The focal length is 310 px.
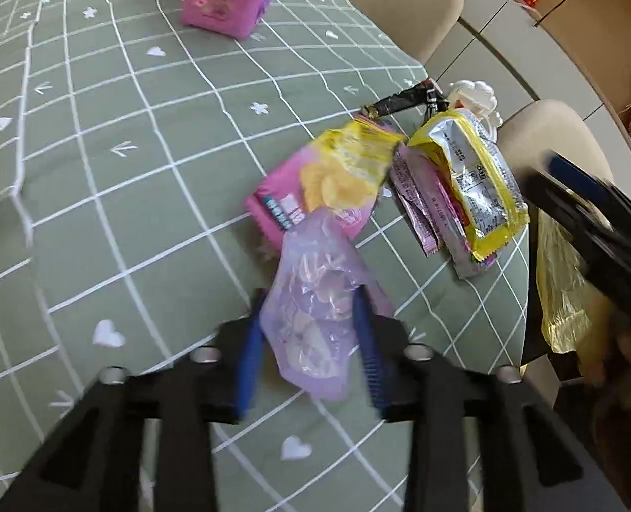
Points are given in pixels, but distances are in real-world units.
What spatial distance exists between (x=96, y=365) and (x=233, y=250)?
3.75 inches

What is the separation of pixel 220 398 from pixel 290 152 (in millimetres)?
166

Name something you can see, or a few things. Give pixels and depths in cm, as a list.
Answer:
- pale purple wrapper (312, 304): 12.2 cm
- pink-and-yellow chip bag (327, 184): 17.3 cm

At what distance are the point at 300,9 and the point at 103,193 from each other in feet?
1.03

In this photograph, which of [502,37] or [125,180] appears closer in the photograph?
[125,180]

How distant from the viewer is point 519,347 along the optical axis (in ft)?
0.75

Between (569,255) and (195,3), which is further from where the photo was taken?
(569,255)

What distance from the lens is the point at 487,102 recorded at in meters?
0.23

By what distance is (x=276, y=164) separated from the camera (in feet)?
0.62

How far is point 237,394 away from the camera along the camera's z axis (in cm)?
7.0

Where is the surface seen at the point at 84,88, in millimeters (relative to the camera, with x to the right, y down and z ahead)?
(-163, -113, 147)

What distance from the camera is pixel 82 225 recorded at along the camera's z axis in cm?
12.8

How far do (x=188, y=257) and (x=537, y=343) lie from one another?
52.6 cm

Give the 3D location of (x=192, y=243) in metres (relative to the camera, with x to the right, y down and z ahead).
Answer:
(-0.064, -0.005, 0.152)

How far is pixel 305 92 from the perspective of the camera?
225 millimetres

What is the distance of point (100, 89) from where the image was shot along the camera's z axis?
0.15 meters

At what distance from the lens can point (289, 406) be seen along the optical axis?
14.4 centimetres

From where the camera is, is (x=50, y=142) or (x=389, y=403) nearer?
(x=389, y=403)
